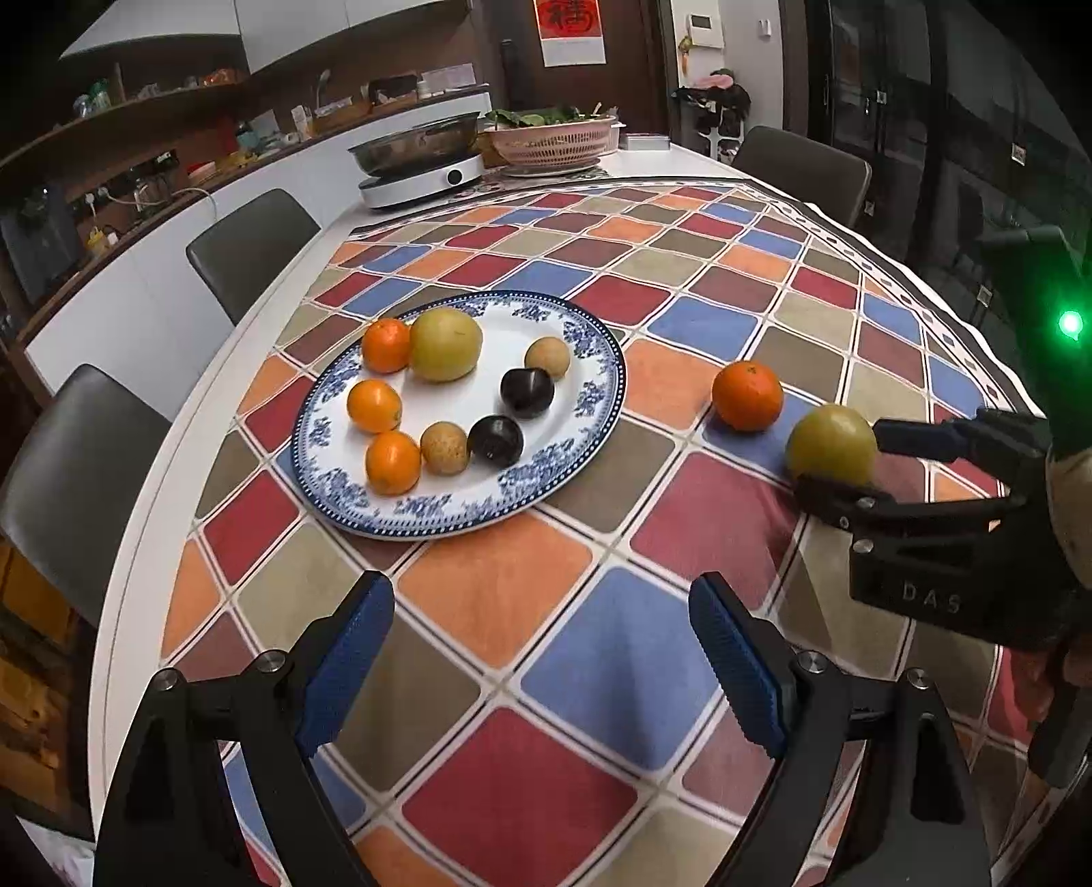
- Return the name of the smaller real object: the yellow-green round fruit @ 445,337 or the orange @ 392,460.
= orange
- The orange @ 392,460: which way does the blue-and-white plate @ 563,439 have to move to get there, right or left?
= left
- Can you confirm whether the brown round fruit @ 445,451 is narrower than 0.01 metres? Answer yes or no.
= No.
